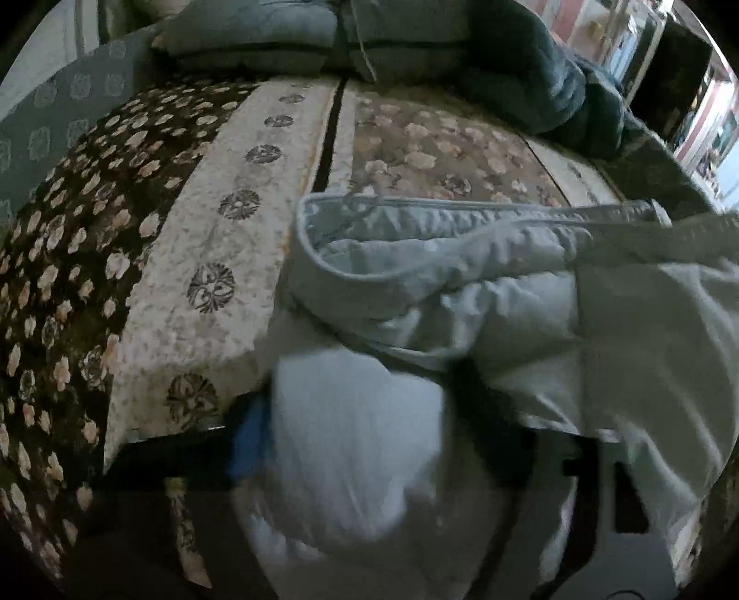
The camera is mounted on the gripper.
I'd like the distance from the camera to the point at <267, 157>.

32.4 centimeters

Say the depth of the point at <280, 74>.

51.2 centimeters

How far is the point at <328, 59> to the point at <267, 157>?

41.1 centimeters

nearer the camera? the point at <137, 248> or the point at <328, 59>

the point at <137, 248>

